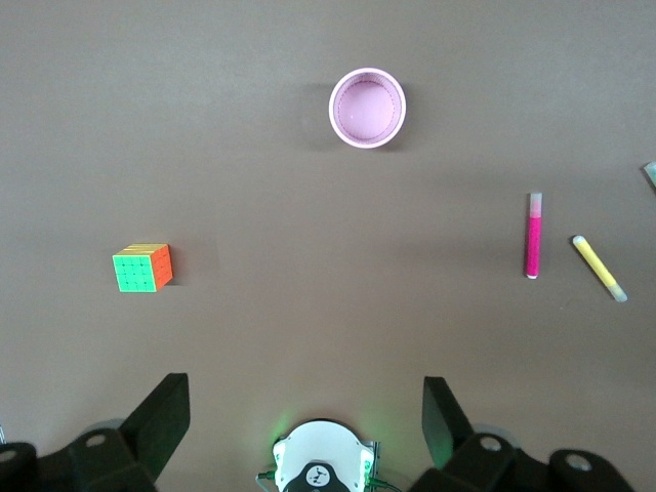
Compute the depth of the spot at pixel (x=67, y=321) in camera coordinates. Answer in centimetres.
70.2

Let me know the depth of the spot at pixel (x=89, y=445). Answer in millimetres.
102

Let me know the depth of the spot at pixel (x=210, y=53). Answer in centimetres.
54.7

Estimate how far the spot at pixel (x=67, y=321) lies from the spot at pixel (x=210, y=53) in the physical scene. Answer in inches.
20.7

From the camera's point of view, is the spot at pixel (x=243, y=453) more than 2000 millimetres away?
No

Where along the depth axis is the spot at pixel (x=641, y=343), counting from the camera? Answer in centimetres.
63.8

